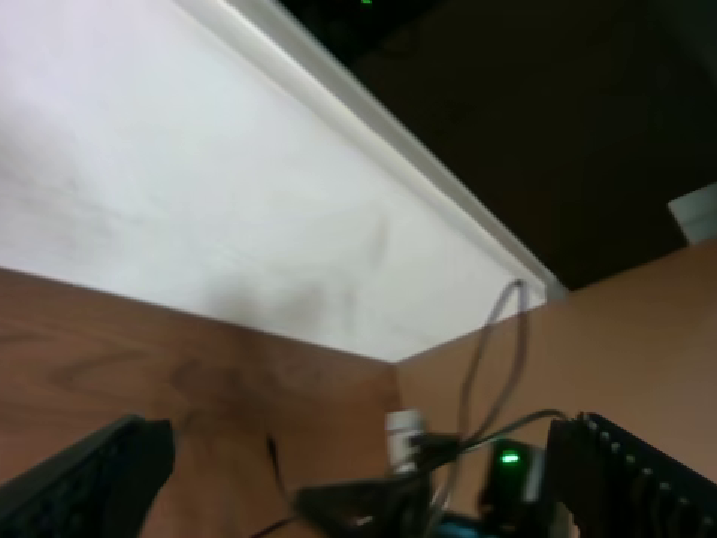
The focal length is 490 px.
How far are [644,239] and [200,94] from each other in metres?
0.81

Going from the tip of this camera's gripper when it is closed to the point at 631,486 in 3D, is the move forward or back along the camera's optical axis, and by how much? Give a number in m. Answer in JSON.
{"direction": "back", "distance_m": 0.020}

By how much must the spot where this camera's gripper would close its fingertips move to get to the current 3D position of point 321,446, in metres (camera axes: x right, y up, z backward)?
(-0.058, -0.248, -0.676)

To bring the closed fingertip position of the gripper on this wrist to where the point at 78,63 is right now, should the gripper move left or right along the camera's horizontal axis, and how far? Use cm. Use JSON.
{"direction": "left", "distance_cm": 18.2}

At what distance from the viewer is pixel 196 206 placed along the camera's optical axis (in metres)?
0.47

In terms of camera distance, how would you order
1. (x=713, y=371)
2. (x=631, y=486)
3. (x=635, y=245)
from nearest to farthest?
1. (x=631, y=486)
2. (x=713, y=371)
3. (x=635, y=245)

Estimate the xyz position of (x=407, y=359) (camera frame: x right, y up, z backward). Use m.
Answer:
(0.106, -0.197, -1.058)

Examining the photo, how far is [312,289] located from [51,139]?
374 millimetres

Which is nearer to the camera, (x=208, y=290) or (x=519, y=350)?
(x=208, y=290)

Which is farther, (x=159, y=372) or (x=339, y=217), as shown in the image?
(x=159, y=372)

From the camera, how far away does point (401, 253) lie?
2.065 feet

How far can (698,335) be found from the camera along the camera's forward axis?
2.472ft

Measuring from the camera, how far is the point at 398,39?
49.2 centimetres

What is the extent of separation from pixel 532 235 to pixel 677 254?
0.25m

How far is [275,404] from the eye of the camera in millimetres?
729

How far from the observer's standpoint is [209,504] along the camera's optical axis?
0.57 m

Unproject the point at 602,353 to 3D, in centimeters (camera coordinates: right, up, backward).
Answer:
(42.2, -14.6, -83.1)

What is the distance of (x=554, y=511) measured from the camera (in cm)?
38.9

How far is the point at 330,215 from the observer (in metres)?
0.53

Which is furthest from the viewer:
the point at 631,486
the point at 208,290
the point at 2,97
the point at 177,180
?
the point at 208,290

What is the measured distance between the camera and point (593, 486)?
3.41 inches

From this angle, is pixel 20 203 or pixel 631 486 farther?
pixel 20 203

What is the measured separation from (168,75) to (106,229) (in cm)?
20.0

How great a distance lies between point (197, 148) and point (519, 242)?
53.2 cm

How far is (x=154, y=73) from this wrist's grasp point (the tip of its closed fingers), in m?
0.32

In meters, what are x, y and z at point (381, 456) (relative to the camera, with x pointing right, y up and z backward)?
(0.043, -0.347, -0.895)

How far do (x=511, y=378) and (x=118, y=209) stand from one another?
2.419 feet
